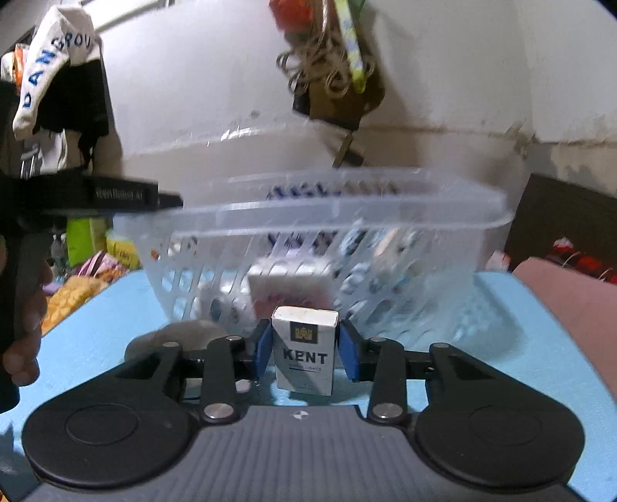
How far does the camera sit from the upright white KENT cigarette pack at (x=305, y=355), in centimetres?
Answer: Approximately 12.7 centimetres
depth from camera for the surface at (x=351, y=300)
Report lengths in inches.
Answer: Approximately 6.7 inches
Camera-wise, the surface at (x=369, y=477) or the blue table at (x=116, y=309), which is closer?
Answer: The surface at (x=369, y=477)
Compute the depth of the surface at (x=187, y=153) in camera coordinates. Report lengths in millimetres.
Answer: Approximately 969 millimetres
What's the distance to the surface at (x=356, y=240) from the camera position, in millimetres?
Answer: Approximately 145 millimetres
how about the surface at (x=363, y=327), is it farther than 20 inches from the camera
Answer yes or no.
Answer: No
